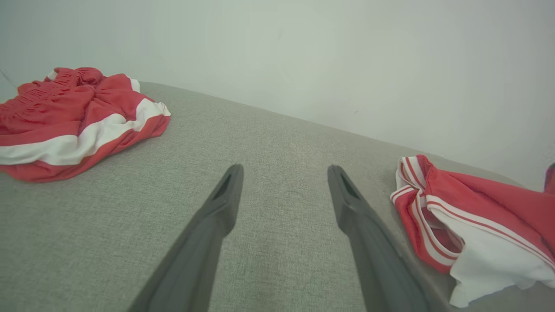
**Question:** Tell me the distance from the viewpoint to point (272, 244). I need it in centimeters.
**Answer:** Estimated at 18.7 cm.

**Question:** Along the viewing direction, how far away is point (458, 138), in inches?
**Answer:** The camera is 26.3 in from point (458, 138).

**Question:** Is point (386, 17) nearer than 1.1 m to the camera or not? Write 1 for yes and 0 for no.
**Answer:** 1

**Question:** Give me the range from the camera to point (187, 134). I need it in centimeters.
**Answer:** Roughly 28.7 cm from the viewpoint.

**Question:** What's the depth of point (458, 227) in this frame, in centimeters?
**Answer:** That's 20.9 cm.

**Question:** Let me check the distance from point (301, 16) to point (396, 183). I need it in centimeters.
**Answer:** My estimate is 45.2 cm.

